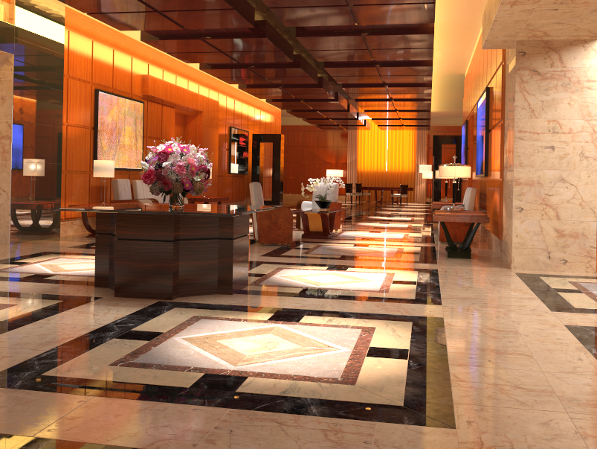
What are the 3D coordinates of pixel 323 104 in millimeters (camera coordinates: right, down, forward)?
(741, -3610, 19674)

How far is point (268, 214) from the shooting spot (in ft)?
32.8

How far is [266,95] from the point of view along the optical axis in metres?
17.8

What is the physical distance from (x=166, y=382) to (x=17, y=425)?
2.55 ft

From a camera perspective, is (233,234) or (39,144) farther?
(39,144)

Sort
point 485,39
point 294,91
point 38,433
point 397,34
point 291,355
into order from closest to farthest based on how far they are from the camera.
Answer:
point 38,433
point 291,355
point 485,39
point 397,34
point 294,91

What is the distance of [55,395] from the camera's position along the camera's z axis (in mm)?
3146

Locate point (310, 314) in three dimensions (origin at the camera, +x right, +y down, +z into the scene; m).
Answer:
(0.09, 0.68, 5.09)

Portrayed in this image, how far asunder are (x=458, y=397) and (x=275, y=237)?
6.92 metres

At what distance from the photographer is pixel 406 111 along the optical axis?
21.4m

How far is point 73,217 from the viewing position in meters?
11.3

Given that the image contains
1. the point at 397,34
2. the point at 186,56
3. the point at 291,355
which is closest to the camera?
the point at 291,355

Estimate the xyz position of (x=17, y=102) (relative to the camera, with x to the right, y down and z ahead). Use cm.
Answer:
(-410, -178, 950)

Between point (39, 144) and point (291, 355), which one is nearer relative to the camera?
point (291, 355)

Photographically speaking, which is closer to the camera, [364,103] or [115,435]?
[115,435]

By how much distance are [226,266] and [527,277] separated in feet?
11.4

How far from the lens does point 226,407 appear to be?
3.02 m

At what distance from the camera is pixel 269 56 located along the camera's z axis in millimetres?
11969

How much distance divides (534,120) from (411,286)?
2.79 m

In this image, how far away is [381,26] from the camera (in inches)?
388

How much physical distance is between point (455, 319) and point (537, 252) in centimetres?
329

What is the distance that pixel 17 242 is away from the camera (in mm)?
9719

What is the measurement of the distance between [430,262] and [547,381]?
4980mm
